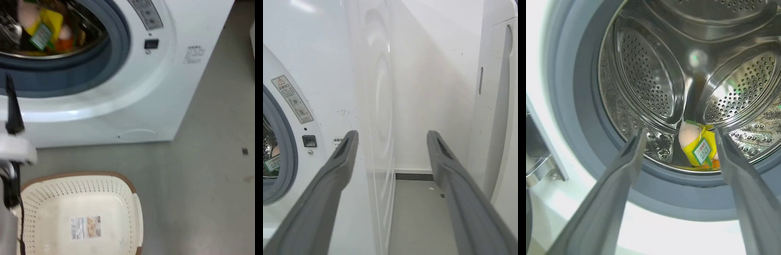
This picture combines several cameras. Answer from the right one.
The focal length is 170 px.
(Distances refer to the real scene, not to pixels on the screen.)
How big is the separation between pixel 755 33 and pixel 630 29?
1.166 ft

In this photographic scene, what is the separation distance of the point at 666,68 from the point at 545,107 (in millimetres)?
405

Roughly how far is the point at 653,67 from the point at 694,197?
0.413 metres

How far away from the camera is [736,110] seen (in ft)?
1.839

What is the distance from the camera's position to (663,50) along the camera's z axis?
516 mm

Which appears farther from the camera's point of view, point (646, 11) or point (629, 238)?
point (646, 11)

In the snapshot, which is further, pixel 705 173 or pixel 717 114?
pixel 717 114

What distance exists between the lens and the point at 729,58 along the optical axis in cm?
48.5

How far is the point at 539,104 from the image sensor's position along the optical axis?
205 mm

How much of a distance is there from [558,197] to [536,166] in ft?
0.232

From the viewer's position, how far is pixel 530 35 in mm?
167

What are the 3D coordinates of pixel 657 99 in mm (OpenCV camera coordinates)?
(13, -97, 596)

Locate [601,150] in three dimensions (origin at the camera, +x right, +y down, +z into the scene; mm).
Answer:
(-68, 31, 246)

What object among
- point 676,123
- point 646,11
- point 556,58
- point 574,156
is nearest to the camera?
point 556,58

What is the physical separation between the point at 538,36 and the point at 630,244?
311 millimetres

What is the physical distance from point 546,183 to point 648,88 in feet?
1.323

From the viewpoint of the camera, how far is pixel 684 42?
490 millimetres

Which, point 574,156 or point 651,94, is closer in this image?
point 574,156

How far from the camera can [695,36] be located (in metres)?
0.474

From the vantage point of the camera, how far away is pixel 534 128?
21.8 centimetres

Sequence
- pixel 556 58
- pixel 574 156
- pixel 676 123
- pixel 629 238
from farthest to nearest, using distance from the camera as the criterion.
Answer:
pixel 676 123, pixel 629 238, pixel 574 156, pixel 556 58

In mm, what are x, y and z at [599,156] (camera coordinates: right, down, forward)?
(-68, 37, 237)

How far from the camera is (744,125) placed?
0.536 meters
